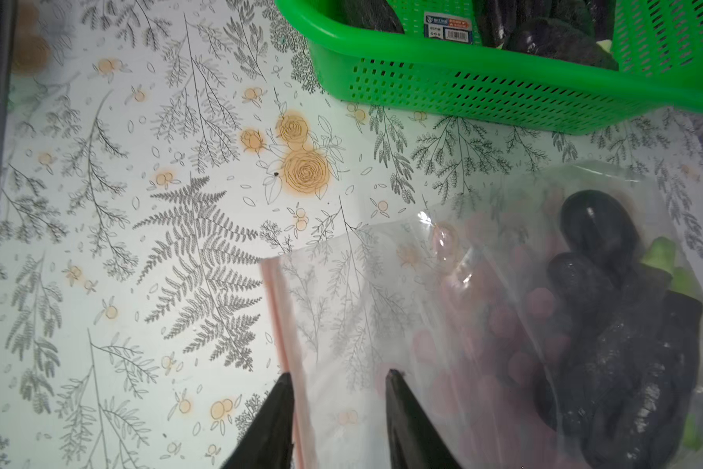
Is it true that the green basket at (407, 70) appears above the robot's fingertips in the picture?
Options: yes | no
yes
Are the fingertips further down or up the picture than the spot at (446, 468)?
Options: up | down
up
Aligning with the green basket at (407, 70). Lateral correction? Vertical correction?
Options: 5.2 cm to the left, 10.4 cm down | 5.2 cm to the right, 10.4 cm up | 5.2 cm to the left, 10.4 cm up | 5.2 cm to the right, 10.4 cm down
5.2 cm to the right, 10.4 cm up
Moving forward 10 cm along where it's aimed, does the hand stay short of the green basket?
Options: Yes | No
Yes
